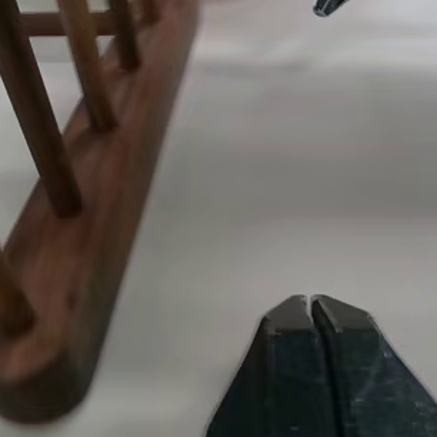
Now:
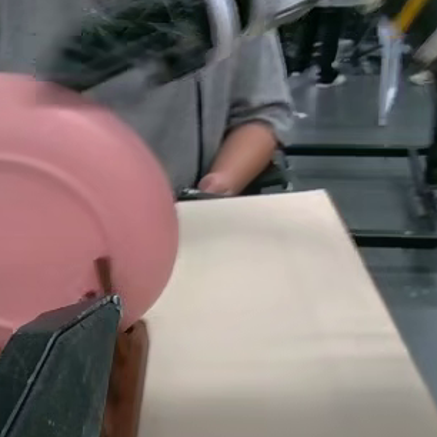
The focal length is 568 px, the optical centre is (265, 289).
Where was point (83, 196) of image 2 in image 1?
out of view
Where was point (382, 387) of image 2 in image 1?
out of view
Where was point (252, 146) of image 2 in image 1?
out of view
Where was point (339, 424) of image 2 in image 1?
[401, 152]
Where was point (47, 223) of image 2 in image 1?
out of view
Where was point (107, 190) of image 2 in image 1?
out of view
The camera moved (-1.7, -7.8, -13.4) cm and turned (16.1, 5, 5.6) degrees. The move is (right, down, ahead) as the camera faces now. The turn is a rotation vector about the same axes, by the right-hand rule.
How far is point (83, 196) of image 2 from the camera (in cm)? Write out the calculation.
Match in image 1: out of view, so can't triangulate
Depth by eye ≈ 32.2 cm
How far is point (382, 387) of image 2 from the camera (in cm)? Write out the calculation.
Match in image 1: out of view, so can't triangulate
Depth by eye ≈ 37.4 cm
